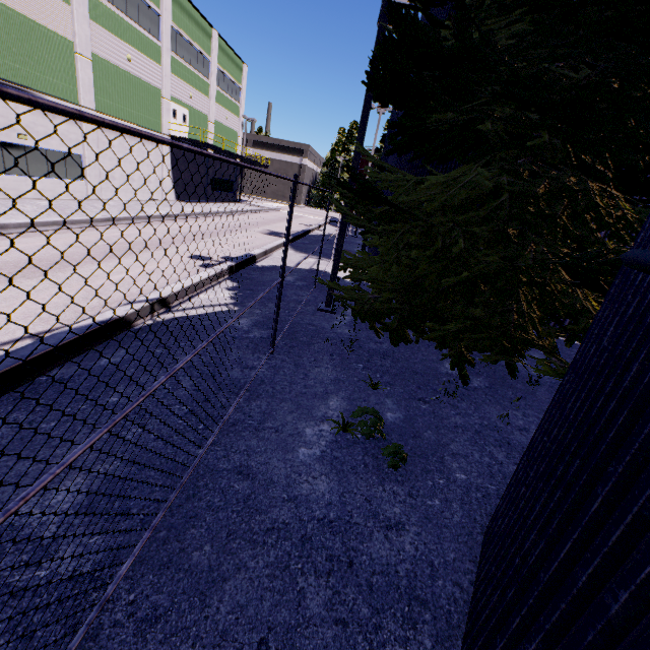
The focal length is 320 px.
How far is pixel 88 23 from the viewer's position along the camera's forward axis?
17.9 meters

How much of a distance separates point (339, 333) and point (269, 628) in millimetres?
5791

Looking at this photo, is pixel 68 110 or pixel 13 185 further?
pixel 13 185

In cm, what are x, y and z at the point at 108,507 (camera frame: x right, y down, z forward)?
(-198, 166, 296)

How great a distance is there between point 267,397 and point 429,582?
2962mm

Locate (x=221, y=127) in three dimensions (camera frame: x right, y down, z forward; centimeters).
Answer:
(-1129, -2163, 3559)

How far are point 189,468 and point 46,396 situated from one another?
102 inches

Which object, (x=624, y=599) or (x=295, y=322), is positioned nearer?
(x=624, y=599)

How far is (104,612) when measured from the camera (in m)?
2.28

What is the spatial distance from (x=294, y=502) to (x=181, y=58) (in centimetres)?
3494

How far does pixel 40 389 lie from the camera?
458 centimetres

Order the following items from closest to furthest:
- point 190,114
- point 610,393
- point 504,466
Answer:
point 610,393, point 504,466, point 190,114

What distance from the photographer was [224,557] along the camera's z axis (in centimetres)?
276

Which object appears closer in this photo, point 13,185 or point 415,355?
point 415,355

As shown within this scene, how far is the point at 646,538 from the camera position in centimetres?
109

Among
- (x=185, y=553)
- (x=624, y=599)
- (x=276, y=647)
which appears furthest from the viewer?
(x=185, y=553)

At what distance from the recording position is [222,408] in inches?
177

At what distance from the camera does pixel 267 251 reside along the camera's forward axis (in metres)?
15.3

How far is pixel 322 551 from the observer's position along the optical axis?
9.66 ft

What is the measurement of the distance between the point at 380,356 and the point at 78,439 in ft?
17.0

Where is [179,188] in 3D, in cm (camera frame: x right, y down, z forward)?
(-1351, -1266, 3012)

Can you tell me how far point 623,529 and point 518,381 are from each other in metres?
6.67

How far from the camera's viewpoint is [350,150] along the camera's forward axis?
64.1 metres
